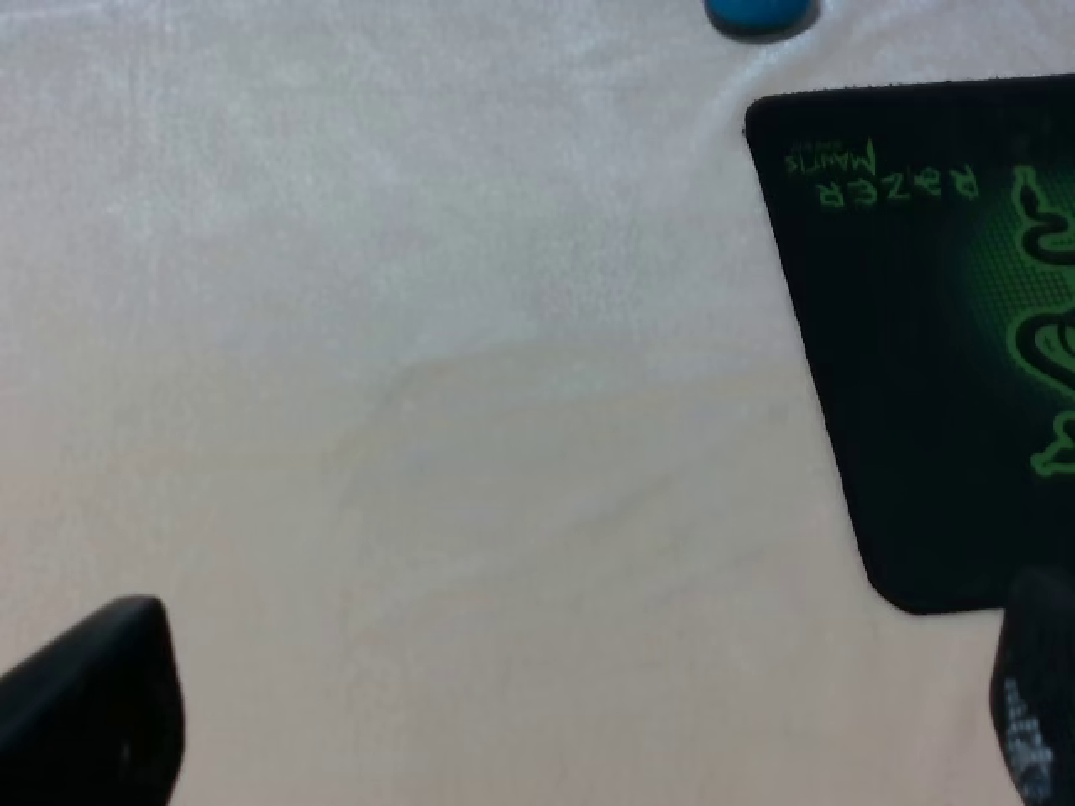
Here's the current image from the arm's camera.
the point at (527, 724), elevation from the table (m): 0.000
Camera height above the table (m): 0.349
